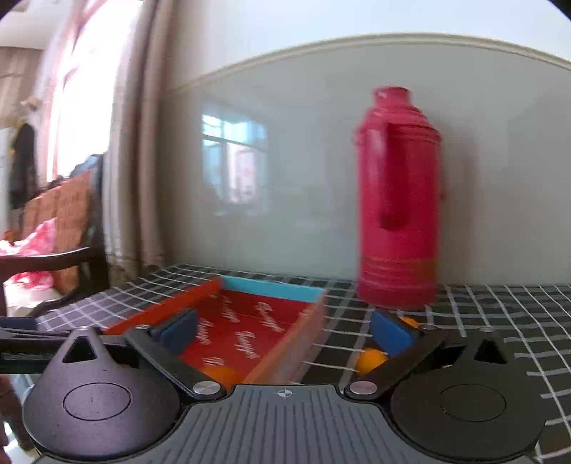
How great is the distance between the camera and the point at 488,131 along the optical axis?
1.262ft

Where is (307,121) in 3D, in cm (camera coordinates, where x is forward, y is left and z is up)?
(54.5, -5.3, 27.6)

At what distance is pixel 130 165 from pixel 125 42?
464 mm

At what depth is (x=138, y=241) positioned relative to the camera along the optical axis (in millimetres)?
684

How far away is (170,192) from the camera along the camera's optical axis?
744 millimetres

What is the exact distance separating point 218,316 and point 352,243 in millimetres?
311

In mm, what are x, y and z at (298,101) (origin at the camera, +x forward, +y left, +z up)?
(545, -34, 330)

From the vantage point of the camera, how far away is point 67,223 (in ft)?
2.584

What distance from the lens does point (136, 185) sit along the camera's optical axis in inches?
26.13

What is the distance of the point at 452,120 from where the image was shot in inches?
16.35

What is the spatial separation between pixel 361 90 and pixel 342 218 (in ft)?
0.938

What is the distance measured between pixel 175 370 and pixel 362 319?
340 mm

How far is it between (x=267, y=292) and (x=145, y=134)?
59.9 cm

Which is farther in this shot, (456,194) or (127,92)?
(127,92)

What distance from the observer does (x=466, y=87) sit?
0.384 meters

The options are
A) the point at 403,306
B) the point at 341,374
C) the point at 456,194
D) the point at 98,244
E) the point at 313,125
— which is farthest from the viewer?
the point at 98,244

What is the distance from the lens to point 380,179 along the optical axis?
34.1cm

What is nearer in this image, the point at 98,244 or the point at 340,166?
the point at 340,166

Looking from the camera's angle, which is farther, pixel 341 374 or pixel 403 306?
pixel 403 306

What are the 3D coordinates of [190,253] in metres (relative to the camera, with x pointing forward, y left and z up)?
(0.739, 0.269, -0.023)

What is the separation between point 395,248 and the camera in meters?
0.375

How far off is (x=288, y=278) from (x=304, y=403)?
0.519 m

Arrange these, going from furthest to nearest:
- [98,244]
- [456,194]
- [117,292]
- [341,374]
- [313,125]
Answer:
[98,244] → [313,125] → [117,292] → [456,194] → [341,374]
